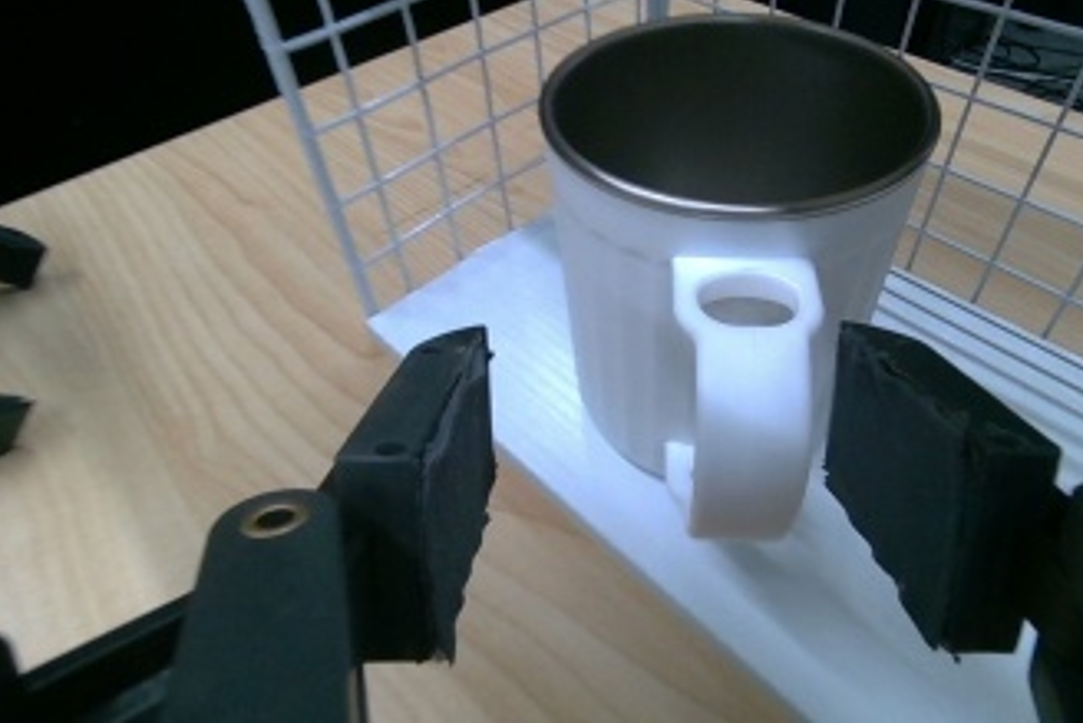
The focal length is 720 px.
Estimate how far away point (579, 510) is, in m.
0.205
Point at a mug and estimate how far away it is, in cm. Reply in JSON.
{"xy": [695, 245], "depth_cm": 14.7}
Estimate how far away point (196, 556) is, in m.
0.215
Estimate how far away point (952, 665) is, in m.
0.174
